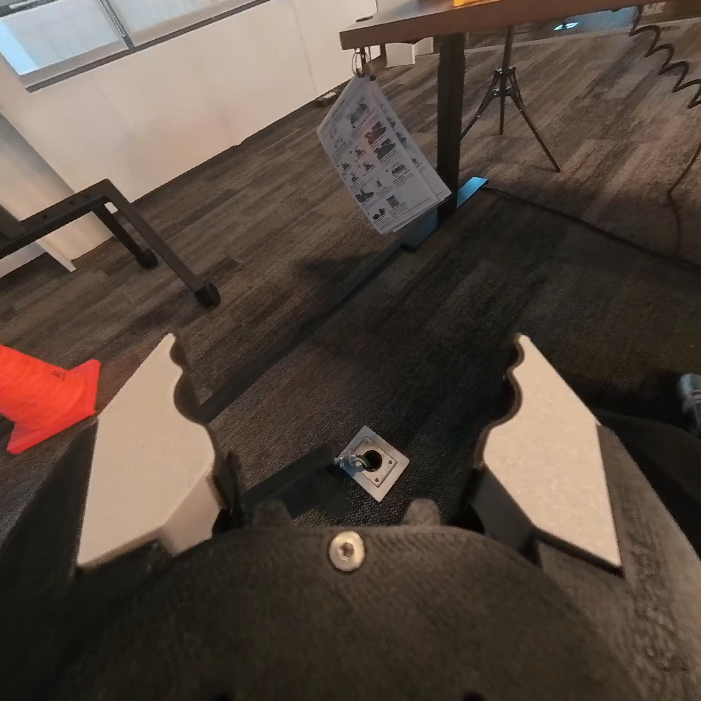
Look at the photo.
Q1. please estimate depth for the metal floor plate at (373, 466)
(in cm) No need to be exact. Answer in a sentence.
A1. It's about 75 cm away.

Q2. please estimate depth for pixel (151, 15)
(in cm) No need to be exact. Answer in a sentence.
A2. It's about 200 cm away.

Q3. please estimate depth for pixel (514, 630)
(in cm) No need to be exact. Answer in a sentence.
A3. It's about 4 cm away.

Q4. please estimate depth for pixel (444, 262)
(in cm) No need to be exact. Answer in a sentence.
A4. It's about 115 cm away.

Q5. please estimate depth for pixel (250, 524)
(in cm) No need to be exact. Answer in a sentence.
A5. It's about 69 cm away.

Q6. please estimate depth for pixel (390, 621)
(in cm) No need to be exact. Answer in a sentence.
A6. It's about 4 cm away.

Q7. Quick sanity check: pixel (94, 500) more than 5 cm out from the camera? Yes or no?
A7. Yes

